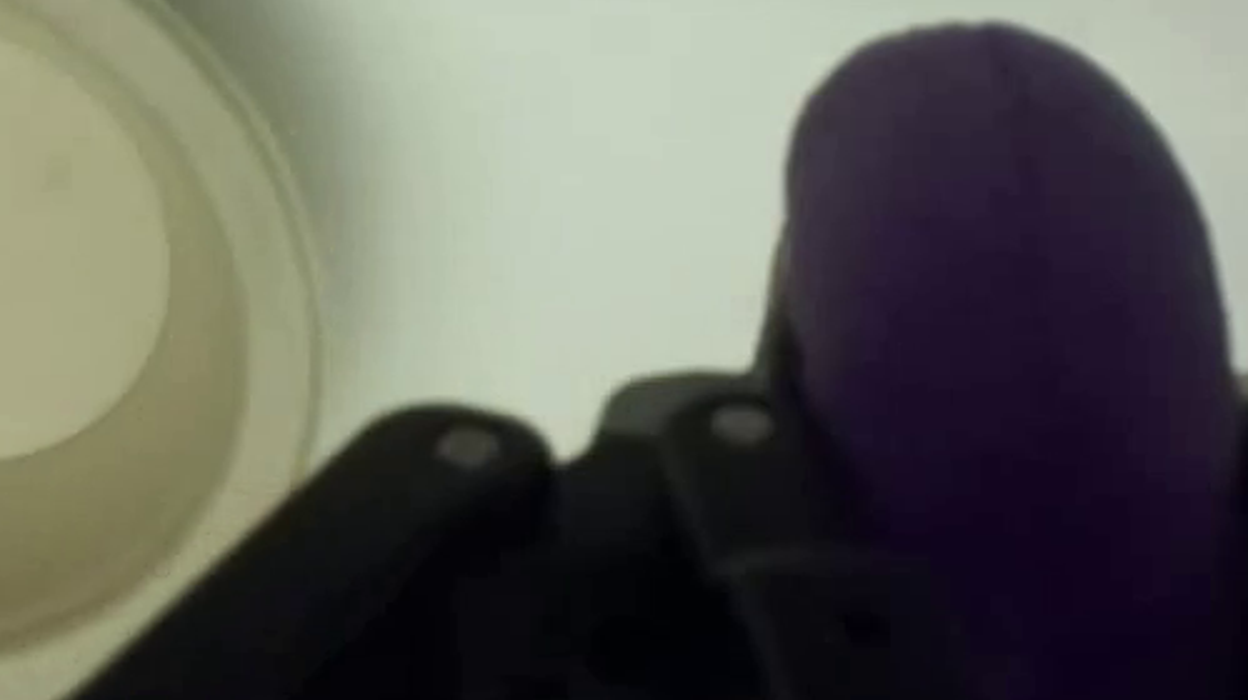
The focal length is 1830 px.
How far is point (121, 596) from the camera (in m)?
0.328
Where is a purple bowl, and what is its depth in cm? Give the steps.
Pixel: (1001, 213)
Edges: (813, 417), (1229, 358)
Span in pixels = sqrt((1229 - 813)^2 + (417 - 358)^2) = 420 px
Actual span: about 3.1 cm
Depth = focal length * actual span / span in pixels = 1830 * 3.1 / 420 = 13.5 cm
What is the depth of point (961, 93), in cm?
14.8
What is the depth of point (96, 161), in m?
0.335
